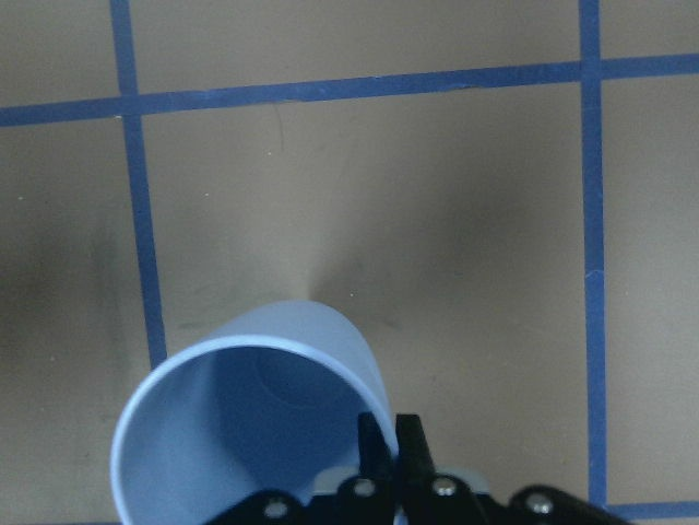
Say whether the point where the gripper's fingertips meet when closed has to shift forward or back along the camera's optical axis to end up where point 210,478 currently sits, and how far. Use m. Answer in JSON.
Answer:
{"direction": "forward", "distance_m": 0.037}

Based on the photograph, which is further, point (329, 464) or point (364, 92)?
point (364, 92)

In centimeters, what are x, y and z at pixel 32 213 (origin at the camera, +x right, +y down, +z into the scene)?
(-17.6, -2.5, 27.3)

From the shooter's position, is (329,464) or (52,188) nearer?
(329,464)

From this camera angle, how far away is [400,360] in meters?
0.275

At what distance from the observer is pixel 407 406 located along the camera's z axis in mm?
278

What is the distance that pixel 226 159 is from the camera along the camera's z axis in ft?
0.869

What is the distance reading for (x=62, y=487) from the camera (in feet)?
0.958

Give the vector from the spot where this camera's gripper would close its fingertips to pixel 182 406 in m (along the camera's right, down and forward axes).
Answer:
(-0.079, -0.002, 0.038)

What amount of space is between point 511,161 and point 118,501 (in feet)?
0.735

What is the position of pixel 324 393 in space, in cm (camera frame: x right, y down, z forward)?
(-1.6, 6.9, 26.2)

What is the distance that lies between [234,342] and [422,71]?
0.571 feet

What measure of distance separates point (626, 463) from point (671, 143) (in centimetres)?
17.3

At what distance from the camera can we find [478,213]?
0.865 feet

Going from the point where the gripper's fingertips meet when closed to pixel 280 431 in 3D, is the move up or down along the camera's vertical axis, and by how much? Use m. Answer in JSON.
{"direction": "down", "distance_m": 0.022}

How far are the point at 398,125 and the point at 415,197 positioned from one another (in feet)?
0.125

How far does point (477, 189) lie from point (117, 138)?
191 mm

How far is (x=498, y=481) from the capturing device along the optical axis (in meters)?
0.281

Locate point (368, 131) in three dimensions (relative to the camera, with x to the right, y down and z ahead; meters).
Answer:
(0.006, -0.066, 0.260)

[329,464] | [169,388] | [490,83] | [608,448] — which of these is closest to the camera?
[169,388]

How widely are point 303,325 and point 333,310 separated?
82 millimetres

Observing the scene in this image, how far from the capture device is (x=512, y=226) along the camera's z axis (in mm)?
264

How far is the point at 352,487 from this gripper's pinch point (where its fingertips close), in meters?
0.048

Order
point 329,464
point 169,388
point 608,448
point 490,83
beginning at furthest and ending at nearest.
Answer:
1. point 608,448
2. point 490,83
3. point 329,464
4. point 169,388

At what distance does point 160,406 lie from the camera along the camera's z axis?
17.9 cm

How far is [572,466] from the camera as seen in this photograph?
27.9 cm
